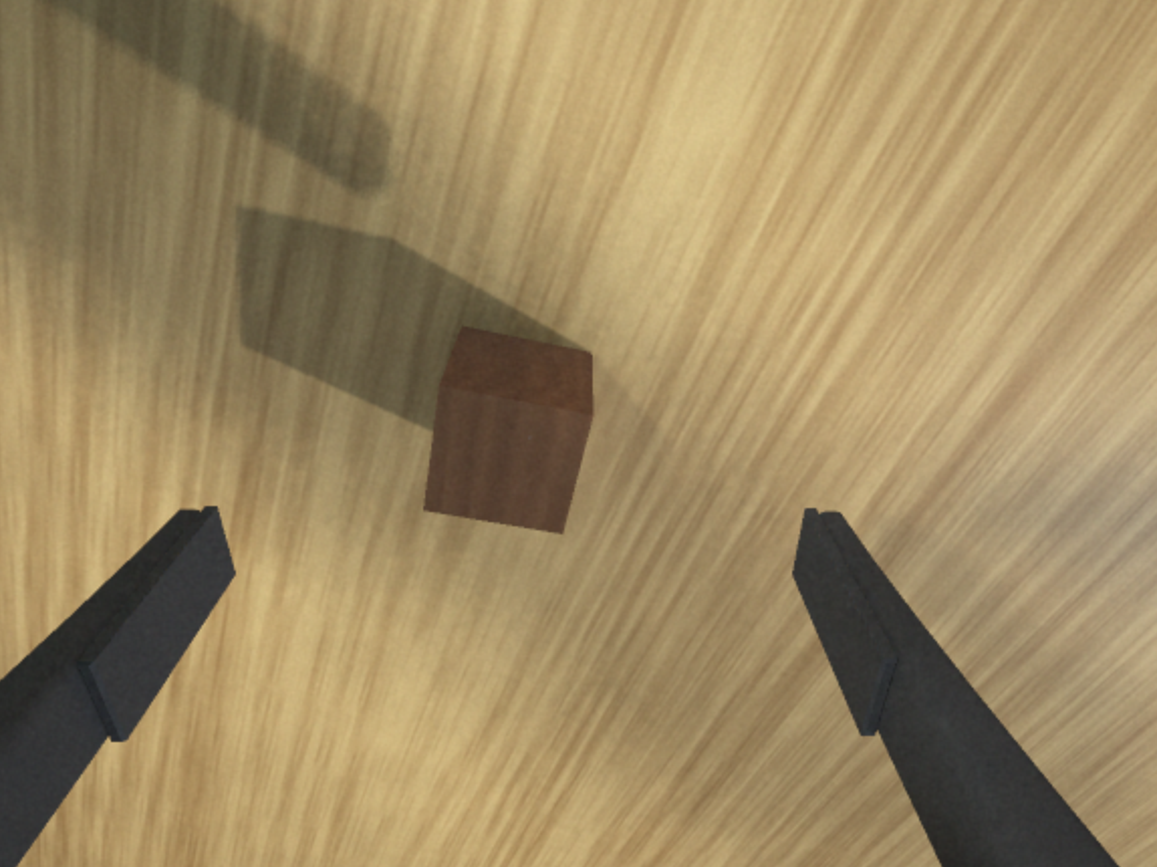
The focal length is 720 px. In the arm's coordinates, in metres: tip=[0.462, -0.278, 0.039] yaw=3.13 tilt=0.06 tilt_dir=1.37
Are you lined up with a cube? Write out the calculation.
Cube: pixel (508, 430)
Going straight down, the gripper lands at: (527, 453)
Offset right in the picture ≈ -0.004 m
Offset up in the picture ≈ 0.006 m
Picture right, in the arm's axes = (cos(yaw), sin(yaw)) = (cos(3.13), sin(3.13)) = (-1.000, 0.012)
Picture up, in the arm's axes = (-sin(yaw), cos(yaw)) = (-0.012, -1.000)
Move = offset right × picture right + offset up × picture up = -0.004 × (-1.000, 0.012) + 0.006 × (-0.012, -1.000) = (0.004, -0.006) m
Goal = tip + move = (0.462, -0.278) + (0.004, -0.006) = (0.466, -0.284) m
Distance to move = √(0.004² + (-0.006)²) = 0.007 m
Lined up (within 0.02 m)? 0.007 < 0.02, so yes
